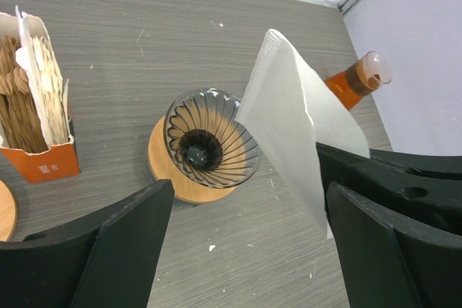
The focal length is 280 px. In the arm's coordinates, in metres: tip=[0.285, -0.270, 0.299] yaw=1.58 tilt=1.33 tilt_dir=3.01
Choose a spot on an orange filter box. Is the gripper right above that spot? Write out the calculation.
Orange filter box: pixel (51, 165)
Going straight down, the gripper lands at: (152, 242)
Gap right in the picture ≈ -0.123 m
Gap up in the picture ≈ 0.062 m
Picture right, in the arm's axes = (cos(yaw), sin(yaw)) = (cos(1.58), sin(1.58)) = (-0.009, 1.000)
Picture up, in the arm's axes = (-sin(yaw), cos(yaw)) = (-1.000, -0.009)
Move = gap right × picture right + gap up × picture up = -0.123 × (-0.009, 1.000) + 0.062 × (-1.000, -0.009) = (-0.061, -0.124) m
Goal = tip + move = (0.285, -0.270) + (-0.061, -0.124) = (0.224, -0.394) m
Distance to move = √((-0.061)² + (-0.124)²) = 0.138 m
Lined up (within 0.02 m)? 0.138 ≥ 0.02, so no
